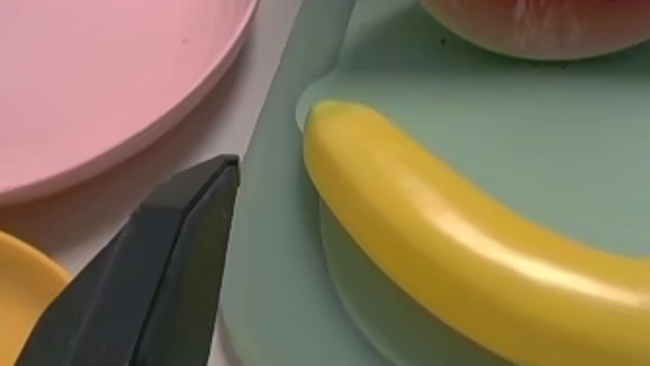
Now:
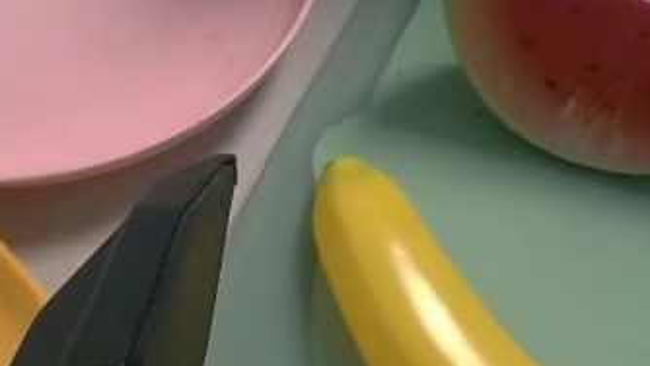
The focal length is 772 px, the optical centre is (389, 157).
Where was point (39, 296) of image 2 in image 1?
[69, 280]
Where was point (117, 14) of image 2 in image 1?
[96, 42]
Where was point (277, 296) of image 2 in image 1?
[290, 241]
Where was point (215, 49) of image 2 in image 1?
[190, 49]
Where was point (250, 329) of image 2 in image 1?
[271, 275]
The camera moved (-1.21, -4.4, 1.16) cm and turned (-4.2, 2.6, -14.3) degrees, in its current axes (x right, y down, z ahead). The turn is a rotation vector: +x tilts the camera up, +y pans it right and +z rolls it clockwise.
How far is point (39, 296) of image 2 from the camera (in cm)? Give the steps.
In image 1: (69, 280)
Lens distortion: small
With the camera's turn undone = (69, 280) rotated by (4.2, -2.6, 14.3) degrees = (15, 137)
Shift in y = 137 - 296 = -159 px
Pixels from centre = 137 - 157 = -20 px
Depth = (focal length * move down - pixels from centre * move ahead) / shift = (772 * (-4.4) - (-20) * 1.16) / (-159) = (-3396.8 - (-23.2)) / (-159) = -3373.6 / (-159) = 21.2 cm
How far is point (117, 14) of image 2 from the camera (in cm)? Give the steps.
In image 1: (96, 42)
Lens distortion: small
With the camera's turn undone = (96, 42) rotated by (4.2, -2.6, 14.3) degrees = (96, -95)
Shift in y = -95 - 14 = -109 px
Pixels from centre = -95 - 157 = -252 px
Depth = (focal length * move down - pixels from centre * move ahead) / shift = (772 * (-4.4) - (-252) * 1.16) / (-109) = (-3396.8 - (-292.32)) / (-109) = -3104.48 / (-109) = 28.5 cm
